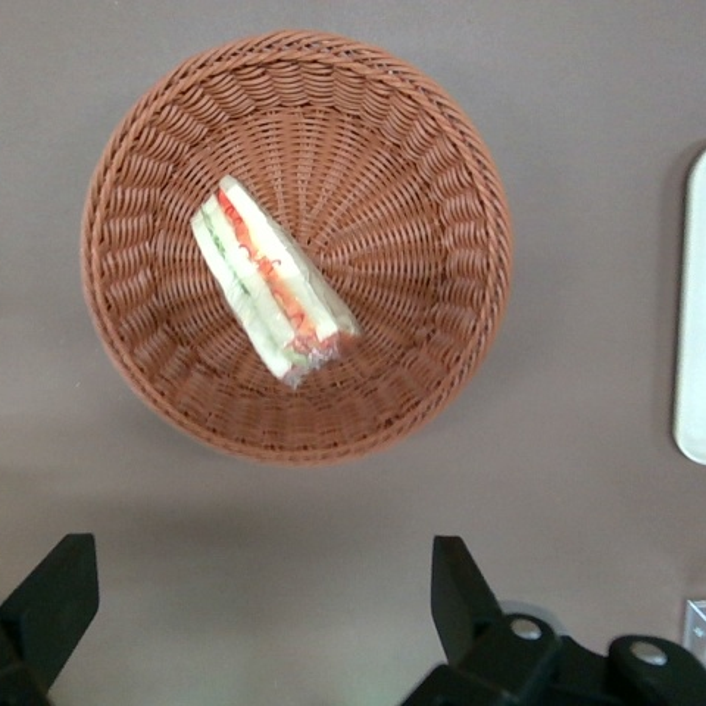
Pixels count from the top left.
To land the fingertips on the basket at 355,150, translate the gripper 4 cm right, 16 cm up and 27 cm forward.
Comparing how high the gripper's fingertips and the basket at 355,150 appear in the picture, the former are lower.
